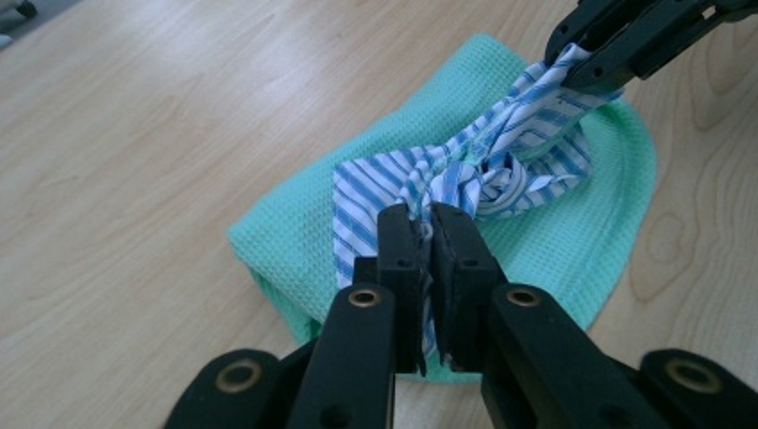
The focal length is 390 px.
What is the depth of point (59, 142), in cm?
24.3
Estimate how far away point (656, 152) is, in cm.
17.9
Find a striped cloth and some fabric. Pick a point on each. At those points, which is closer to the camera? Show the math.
Striped cloth: pixel (519, 151), depth: about 12.8 cm
Fabric: pixel (558, 245), depth: about 16.1 cm
Compare the depths: 12.8 < 16.1
Answer: striped cloth
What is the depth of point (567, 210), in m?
0.169
